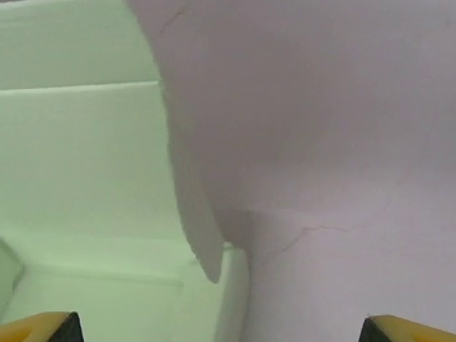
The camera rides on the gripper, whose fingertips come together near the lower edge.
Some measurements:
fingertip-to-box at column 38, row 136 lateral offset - 0.075m left
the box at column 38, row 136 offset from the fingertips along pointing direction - 0.120m
